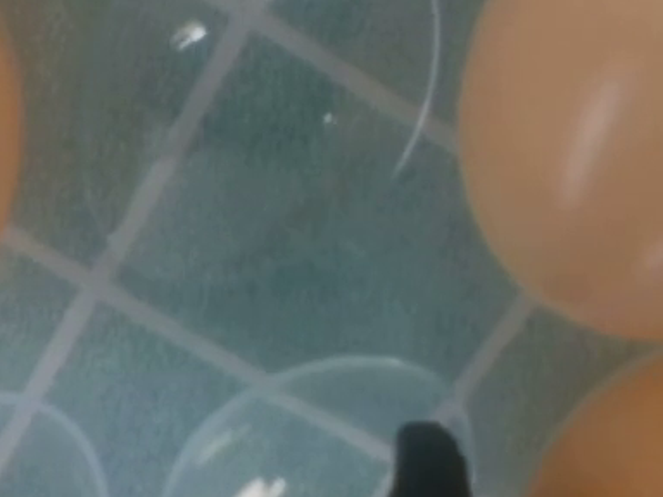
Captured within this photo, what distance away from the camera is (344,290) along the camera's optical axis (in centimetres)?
13.2

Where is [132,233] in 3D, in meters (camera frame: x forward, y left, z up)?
(0.132, 0.025, 0.002)

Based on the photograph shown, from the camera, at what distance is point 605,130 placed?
8.9 cm

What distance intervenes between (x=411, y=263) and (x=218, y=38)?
3.6 centimetres

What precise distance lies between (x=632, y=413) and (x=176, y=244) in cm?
5.9

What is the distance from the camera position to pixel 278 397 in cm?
13.7

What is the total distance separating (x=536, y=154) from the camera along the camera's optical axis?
0.308ft

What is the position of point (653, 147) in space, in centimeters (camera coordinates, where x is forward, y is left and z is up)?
(8.8, -2.7, 0.8)

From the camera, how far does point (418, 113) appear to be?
0.414 ft

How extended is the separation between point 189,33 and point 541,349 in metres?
0.059

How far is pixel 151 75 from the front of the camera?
0.126 meters

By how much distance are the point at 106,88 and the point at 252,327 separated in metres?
0.035

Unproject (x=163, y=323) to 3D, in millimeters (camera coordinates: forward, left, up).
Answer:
(135, 22, -10)

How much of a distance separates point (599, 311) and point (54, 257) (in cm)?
7.0

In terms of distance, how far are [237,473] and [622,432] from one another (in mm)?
55

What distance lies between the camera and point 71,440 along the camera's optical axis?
0.457 ft

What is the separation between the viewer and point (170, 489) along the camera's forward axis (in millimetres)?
141

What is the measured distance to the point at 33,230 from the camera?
0.434 feet
